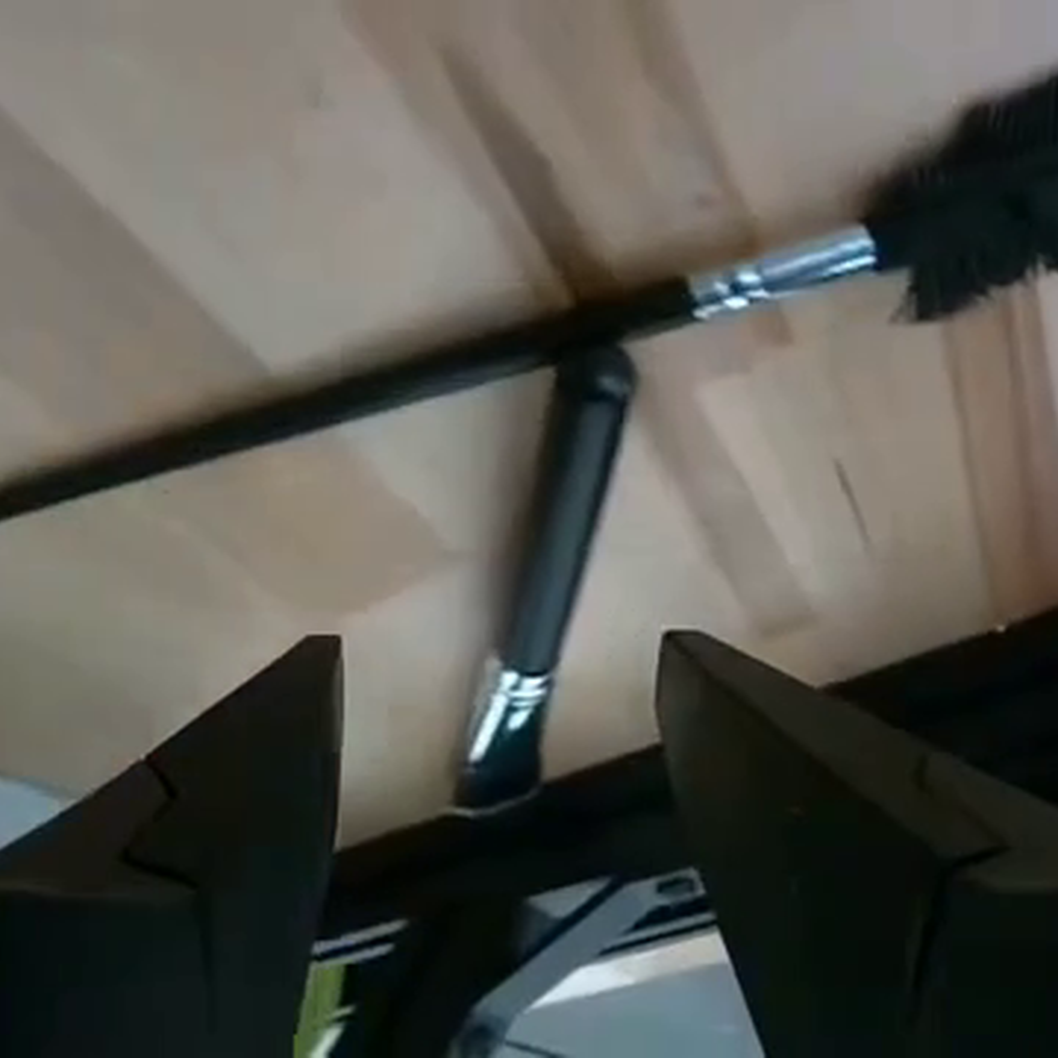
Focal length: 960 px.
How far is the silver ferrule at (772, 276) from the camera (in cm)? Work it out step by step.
Real size ≈ 2.1 cm
Endpoints: (696, 299), (873, 246)
Size in the image = √((873 - 696)² + (299 - 246)²) = 185 px
Depth = focal length · real size / size in the image = 960 · 2.1 / 185 = 10.9 cm
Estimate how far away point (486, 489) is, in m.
0.14
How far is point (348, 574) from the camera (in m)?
0.16
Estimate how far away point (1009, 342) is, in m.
0.13
